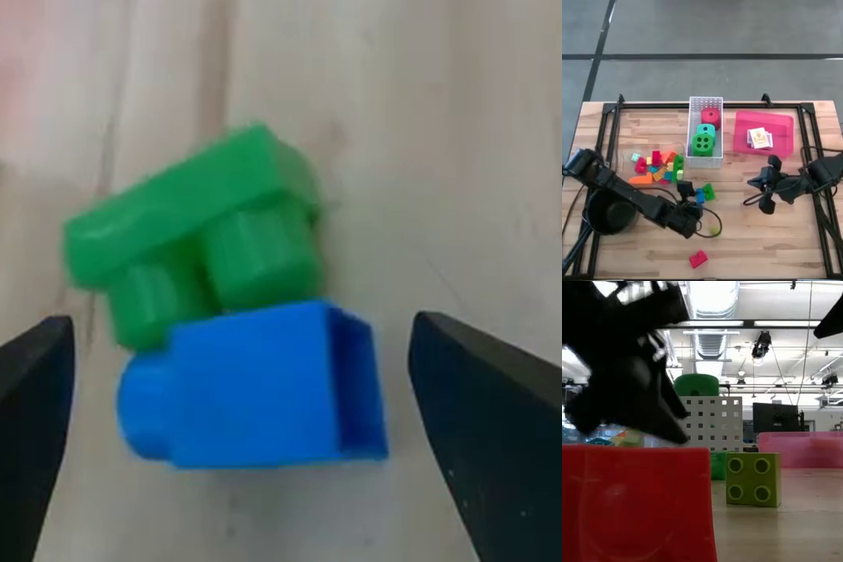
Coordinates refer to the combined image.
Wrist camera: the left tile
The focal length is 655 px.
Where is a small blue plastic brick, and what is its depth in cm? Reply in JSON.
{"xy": [256, 386], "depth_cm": 13.6}
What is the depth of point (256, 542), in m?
0.156
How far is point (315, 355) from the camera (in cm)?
13.1
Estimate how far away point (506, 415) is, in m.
0.079
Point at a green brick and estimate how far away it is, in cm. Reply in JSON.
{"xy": [192, 232], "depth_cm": 15.8}
